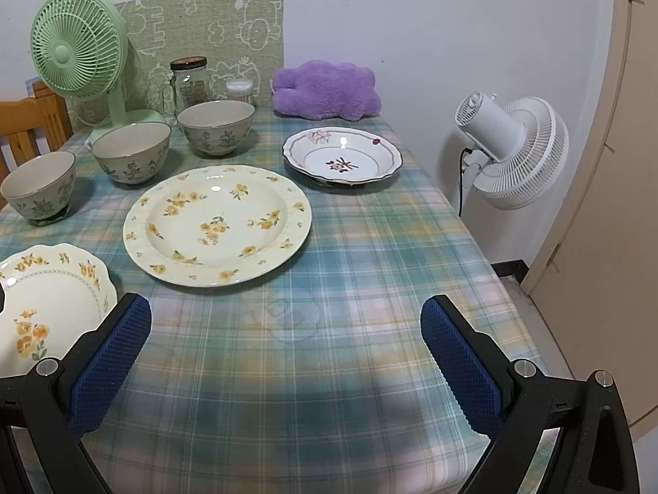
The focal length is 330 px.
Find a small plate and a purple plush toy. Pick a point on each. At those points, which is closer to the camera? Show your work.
Small plate: at (330, 154), depth ≈ 51.7 cm
Purple plush toy: at (321, 89), depth ≈ 63.0 cm
Comparison: 51.7 < 63.0
Closer: small plate
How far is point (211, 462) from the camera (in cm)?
16.8
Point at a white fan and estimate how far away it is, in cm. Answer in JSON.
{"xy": [520, 154], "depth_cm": 57.6}
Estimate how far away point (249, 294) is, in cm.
29.9
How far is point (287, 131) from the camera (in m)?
0.608
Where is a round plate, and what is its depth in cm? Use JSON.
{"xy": [217, 224], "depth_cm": 37.6}
